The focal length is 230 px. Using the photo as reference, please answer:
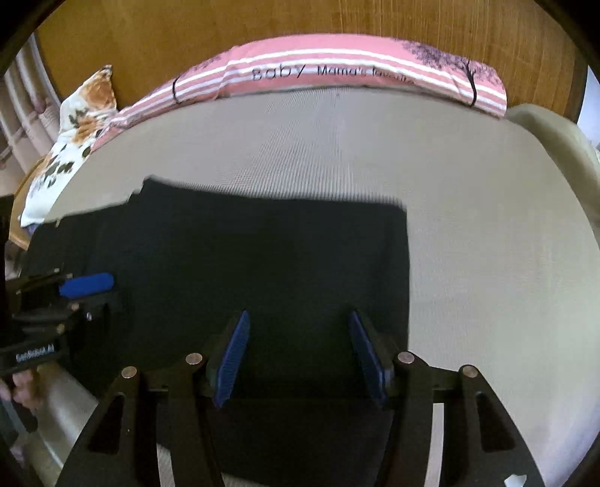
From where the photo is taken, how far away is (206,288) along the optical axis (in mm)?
145

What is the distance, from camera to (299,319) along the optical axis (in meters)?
0.126

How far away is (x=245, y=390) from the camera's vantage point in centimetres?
11.0

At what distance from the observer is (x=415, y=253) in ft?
0.497

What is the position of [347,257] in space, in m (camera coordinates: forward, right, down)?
(0.139, 0.029, 0.001)

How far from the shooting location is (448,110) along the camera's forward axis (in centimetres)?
26.6

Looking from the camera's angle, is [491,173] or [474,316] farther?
[491,173]

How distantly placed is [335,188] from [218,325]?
14.1 cm

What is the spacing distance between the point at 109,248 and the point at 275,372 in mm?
203

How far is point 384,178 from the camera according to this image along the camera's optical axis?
19.2cm

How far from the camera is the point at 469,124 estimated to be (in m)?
0.244

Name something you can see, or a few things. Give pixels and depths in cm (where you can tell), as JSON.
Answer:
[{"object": "wooden headboard", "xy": [262, 26]}, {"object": "pink striped bolster pillow", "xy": [337, 71], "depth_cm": 28.5}, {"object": "floral pillow", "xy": [78, 116]}]

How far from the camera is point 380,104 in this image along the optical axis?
0.277 meters

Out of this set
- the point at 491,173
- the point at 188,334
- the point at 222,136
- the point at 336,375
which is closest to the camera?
the point at 336,375

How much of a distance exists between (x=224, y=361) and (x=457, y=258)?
163 mm

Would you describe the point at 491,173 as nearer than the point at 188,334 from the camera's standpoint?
No

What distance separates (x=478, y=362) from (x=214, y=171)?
0.288 meters

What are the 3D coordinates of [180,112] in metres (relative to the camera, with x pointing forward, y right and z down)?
(0.371, -0.249, -0.299)
